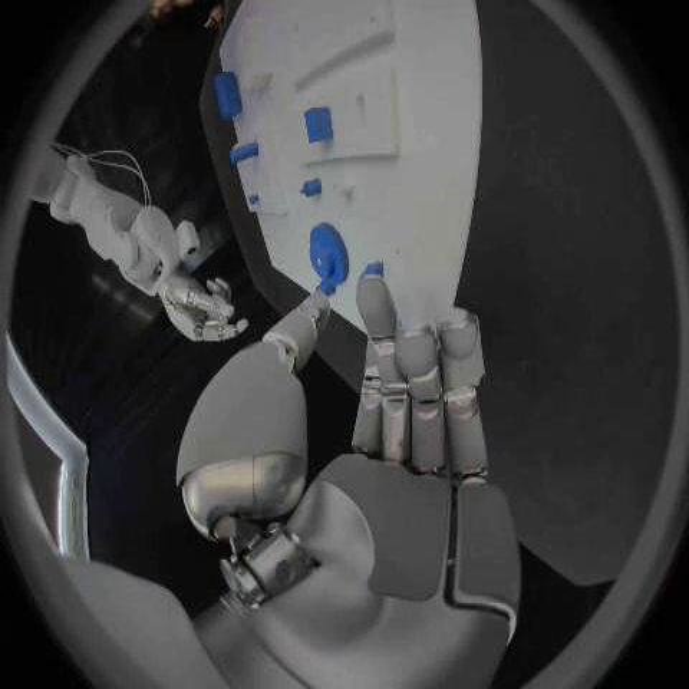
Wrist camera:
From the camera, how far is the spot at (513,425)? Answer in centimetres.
Measured from the camera, the spot at (513,425) is 14.1 cm away.
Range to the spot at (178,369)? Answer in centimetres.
Looking through the camera, the spot at (178,369) is about 97.9 cm away.
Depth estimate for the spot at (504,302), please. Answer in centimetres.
From the lens, the spot at (504,302) is about 10.8 cm away.
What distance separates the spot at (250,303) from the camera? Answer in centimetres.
In this image, the depth of the spot at (250,303) is roughly 119.2 cm.
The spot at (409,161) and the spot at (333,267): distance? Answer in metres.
In the real scene, the spot at (409,161) and the spot at (333,267) are separated by 0.125 m, point to point.
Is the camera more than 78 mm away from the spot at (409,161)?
yes
